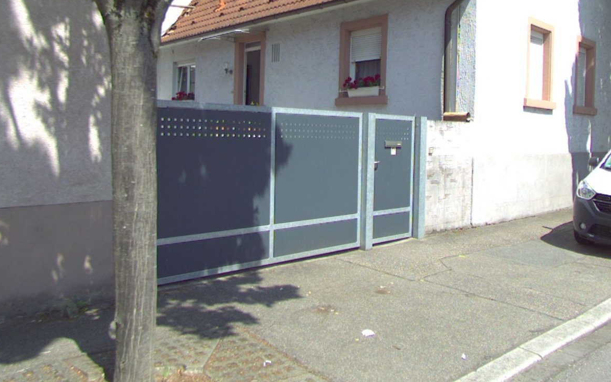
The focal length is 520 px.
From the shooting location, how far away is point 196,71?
47.3 ft

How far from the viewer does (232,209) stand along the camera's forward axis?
541 cm

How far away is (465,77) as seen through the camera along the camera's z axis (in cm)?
843

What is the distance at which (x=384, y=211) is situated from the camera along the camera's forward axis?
23.3ft

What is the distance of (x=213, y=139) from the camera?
511cm

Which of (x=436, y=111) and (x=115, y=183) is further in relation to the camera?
(x=436, y=111)

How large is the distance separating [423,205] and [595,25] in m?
7.28

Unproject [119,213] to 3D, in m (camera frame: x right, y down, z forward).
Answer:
(-1.59, 0.18, 4.40)

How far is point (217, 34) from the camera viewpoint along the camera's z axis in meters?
11.9

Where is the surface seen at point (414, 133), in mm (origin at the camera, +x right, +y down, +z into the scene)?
(1563, -806, 7468)

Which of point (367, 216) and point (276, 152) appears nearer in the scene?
point (276, 152)

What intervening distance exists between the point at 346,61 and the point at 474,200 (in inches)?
147

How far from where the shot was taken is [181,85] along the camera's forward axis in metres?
15.6

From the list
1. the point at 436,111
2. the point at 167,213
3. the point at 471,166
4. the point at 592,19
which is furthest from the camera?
the point at 592,19

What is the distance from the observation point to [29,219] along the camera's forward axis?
3.92 metres

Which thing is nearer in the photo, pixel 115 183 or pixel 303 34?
pixel 115 183

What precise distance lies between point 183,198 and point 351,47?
6409 millimetres

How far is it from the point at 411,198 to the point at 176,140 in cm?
384

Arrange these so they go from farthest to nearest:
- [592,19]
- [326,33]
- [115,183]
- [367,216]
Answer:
[592,19], [326,33], [367,216], [115,183]

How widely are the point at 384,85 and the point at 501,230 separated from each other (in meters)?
3.23

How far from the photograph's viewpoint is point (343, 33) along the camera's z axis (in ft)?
33.6

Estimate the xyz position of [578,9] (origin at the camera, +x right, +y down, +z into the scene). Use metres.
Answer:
(5.80, -3.73, 10.93)

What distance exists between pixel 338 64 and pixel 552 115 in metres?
4.33
